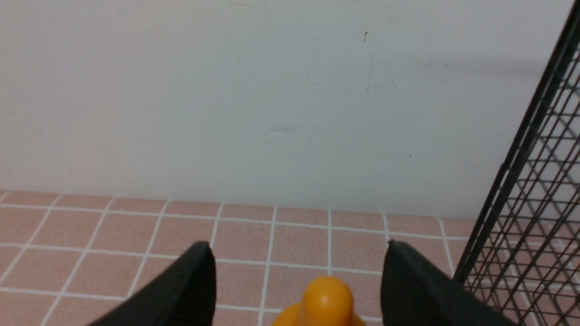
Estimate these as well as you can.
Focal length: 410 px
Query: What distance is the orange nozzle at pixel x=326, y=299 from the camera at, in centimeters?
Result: About 9 cm.
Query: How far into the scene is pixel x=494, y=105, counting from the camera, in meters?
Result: About 0.29 m.
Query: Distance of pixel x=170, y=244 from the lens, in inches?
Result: About 13 in.
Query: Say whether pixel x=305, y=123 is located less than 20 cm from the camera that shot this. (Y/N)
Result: N.
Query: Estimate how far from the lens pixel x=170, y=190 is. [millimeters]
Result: About 367 mm.
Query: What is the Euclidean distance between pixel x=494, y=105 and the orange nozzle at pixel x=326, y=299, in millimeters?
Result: About 255 mm.
